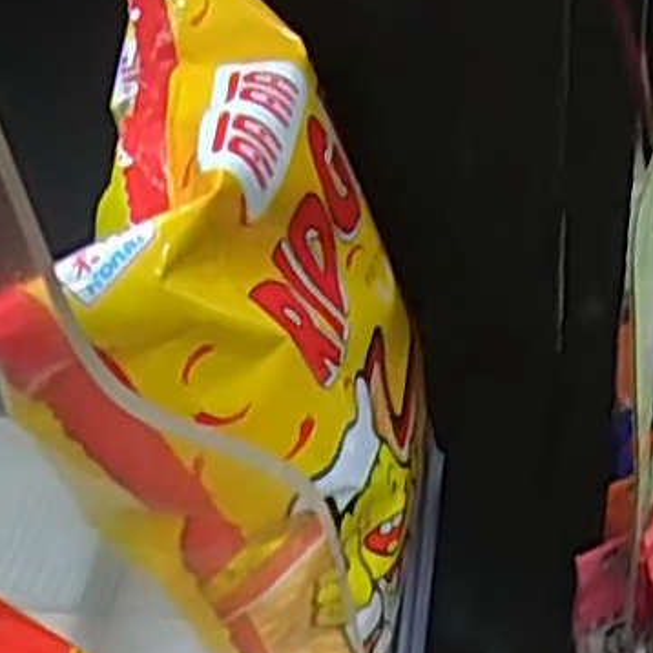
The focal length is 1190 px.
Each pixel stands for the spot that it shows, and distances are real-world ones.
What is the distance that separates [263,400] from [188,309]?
35mm

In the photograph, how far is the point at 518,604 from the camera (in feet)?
2.25

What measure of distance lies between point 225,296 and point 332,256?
55mm

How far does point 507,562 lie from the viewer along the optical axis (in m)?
0.67

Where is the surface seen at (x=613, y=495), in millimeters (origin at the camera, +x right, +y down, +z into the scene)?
(126, 74, 509)

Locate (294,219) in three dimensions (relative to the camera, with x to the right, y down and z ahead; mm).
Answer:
(-8, -27, 304)

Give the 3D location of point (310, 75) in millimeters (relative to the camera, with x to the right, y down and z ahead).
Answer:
(-4, -66, 319)

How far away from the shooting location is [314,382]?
0.29 metres

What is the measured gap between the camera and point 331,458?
30.6cm

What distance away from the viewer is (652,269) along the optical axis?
35.5 centimetres

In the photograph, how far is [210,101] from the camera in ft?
0.96

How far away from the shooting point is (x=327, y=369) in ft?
0.98

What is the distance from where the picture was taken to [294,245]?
304 mm

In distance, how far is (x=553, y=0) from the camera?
1.161 feet
